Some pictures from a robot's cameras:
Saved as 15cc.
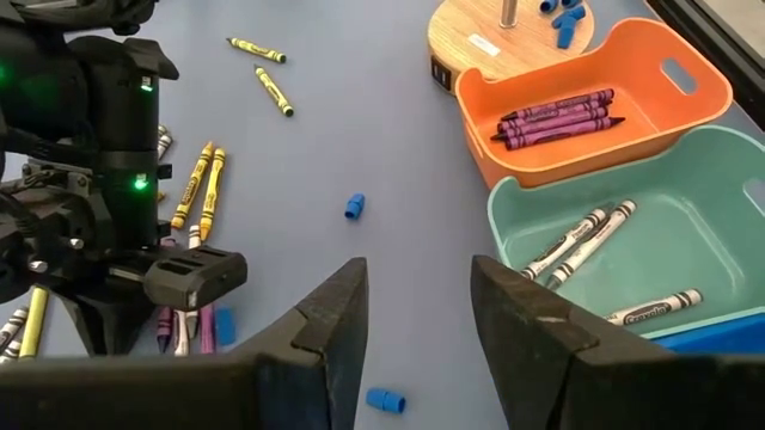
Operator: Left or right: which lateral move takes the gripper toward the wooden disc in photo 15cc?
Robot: right
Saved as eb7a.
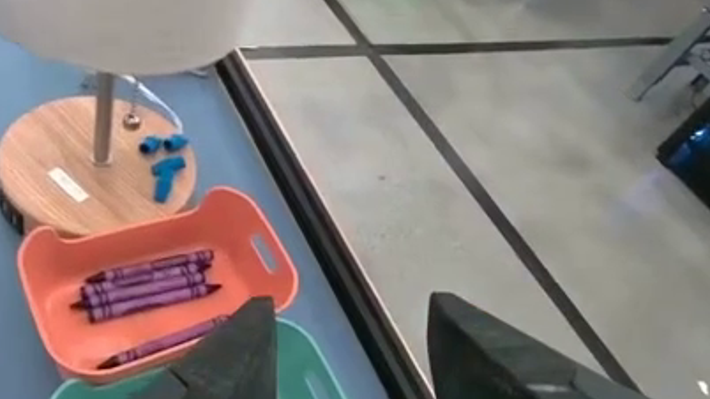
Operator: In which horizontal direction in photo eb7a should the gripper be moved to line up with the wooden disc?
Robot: left
